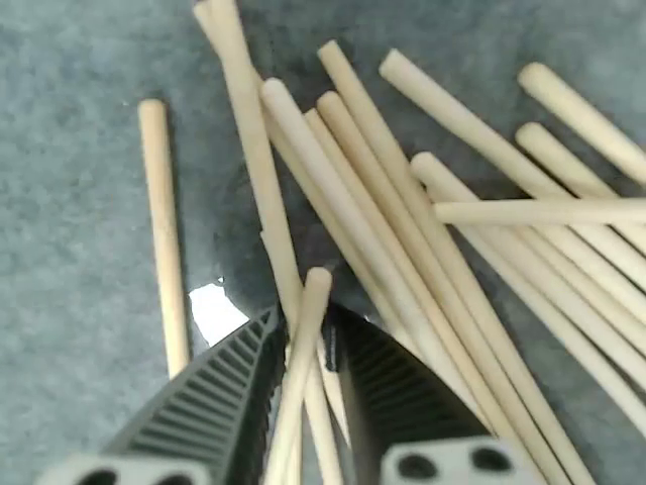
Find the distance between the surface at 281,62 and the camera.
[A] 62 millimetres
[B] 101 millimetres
B
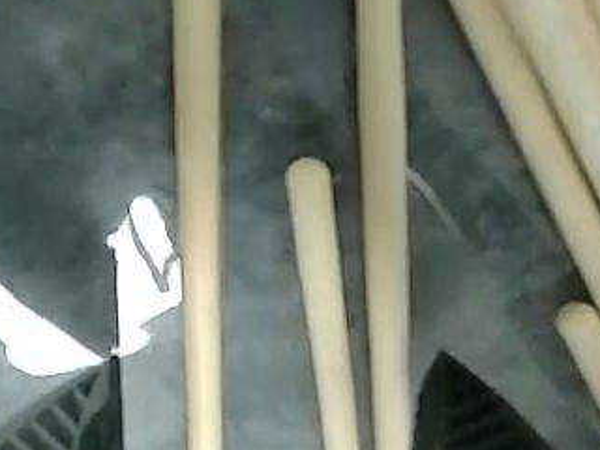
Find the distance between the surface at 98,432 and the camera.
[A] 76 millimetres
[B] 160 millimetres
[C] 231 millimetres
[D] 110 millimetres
D
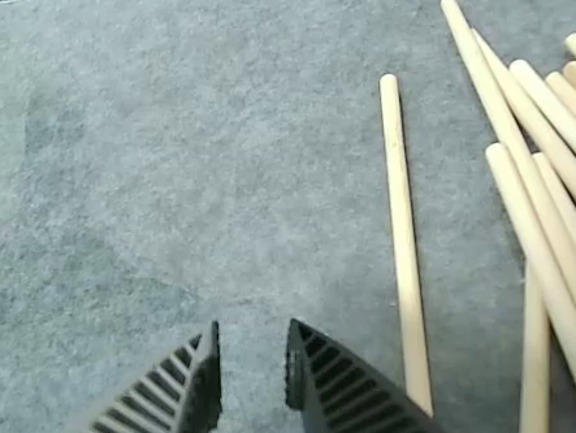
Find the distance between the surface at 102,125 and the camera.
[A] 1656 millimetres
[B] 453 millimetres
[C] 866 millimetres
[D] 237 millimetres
D
